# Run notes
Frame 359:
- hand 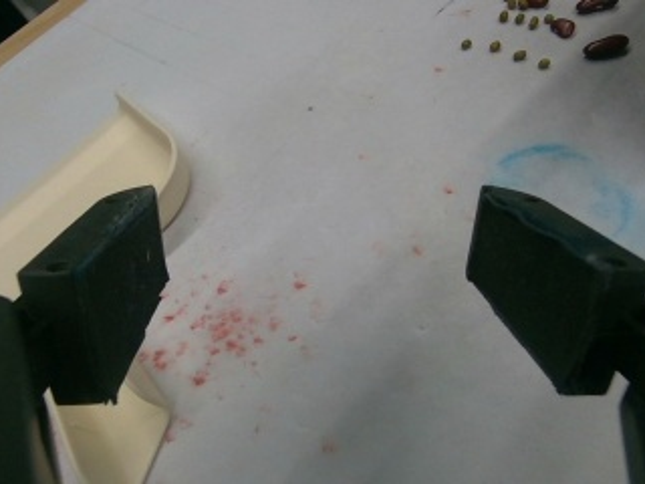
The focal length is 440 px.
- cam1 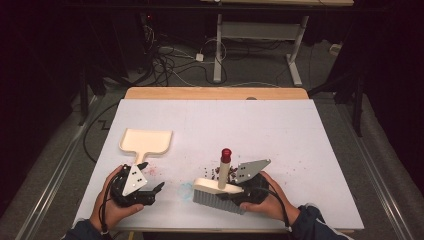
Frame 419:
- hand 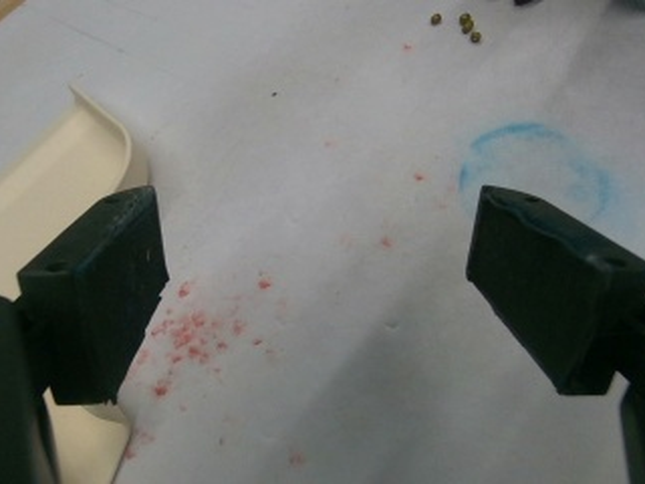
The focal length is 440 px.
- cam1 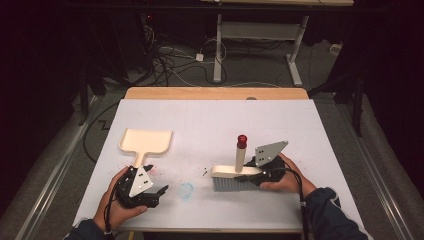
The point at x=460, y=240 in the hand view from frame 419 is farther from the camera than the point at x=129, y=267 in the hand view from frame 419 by 6.0 centimeters.
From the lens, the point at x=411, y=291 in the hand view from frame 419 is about 14.5 centimeters away.
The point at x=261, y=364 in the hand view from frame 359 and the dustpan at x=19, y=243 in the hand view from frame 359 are 15.5 centimeters apart.
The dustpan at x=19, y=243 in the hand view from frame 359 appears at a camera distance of 21.7 centimeters.
